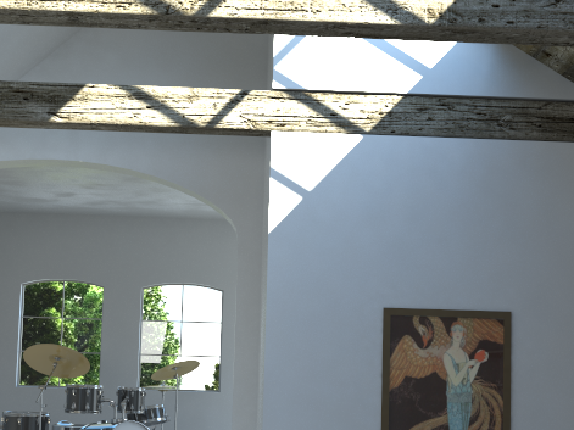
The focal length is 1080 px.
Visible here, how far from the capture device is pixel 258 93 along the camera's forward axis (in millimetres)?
6321

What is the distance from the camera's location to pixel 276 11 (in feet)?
14.2

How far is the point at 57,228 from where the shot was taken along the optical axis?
12555 mm

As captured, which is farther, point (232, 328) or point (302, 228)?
point (232, 328)

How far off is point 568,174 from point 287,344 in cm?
192

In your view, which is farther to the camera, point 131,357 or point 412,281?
point 131,357

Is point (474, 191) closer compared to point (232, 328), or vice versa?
point (474, 191)

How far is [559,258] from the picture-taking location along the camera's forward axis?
626 centimetres

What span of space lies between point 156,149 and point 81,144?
0.52 m

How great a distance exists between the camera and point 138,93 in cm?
629

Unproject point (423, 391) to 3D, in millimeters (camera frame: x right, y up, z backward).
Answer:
(774, -1004, -6108)

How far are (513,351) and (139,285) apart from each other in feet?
23.0

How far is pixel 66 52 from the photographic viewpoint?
24.9 feet

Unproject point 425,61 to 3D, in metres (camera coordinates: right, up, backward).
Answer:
(0.81, 0.90, -6.39)

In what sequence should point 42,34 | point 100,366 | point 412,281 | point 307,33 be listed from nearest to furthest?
1. point 307,33
2. point 412,281
3. point 42,34
4. point 100,366

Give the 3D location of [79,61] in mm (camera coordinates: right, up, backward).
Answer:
(-1446, 1069, -7574)

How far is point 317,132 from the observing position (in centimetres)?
632

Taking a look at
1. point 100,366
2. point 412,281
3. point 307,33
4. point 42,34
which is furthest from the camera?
point 100,366

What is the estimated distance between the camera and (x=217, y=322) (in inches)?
496

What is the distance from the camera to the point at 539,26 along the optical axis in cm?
439

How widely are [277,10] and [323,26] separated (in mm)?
199

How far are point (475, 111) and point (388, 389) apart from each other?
5.58ft

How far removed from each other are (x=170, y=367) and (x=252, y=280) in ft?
11.3
